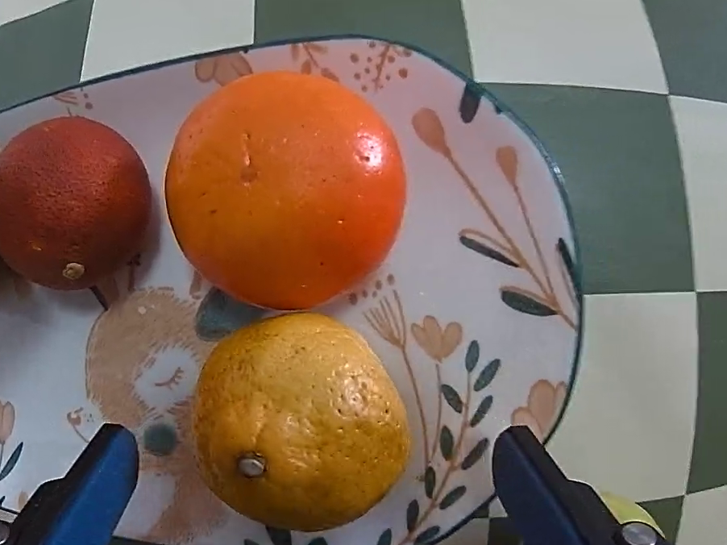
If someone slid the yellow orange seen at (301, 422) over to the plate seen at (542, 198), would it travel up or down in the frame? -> up
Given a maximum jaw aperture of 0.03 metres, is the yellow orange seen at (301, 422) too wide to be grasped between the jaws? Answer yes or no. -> yes
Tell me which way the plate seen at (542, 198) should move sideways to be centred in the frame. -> left
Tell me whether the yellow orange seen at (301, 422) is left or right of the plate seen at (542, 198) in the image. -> left
